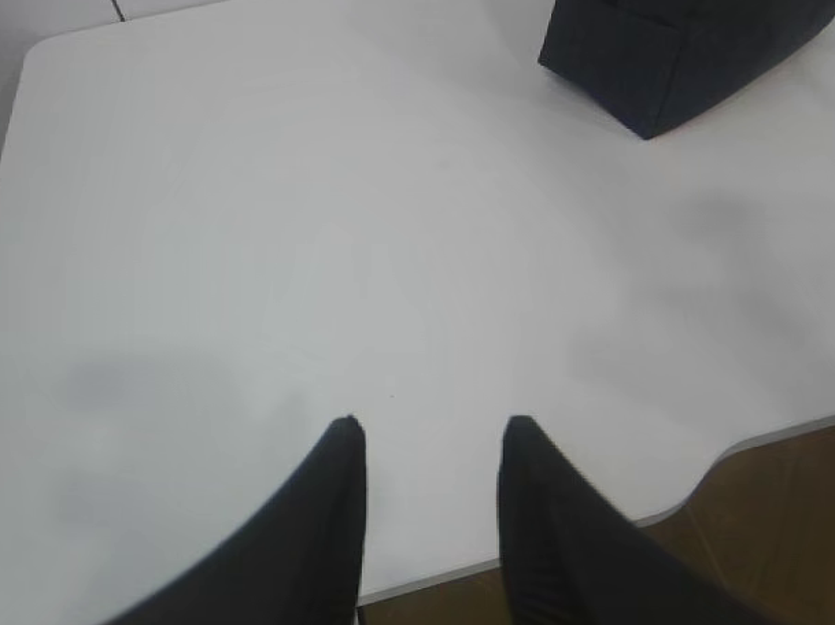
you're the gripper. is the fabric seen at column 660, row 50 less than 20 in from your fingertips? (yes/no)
yes
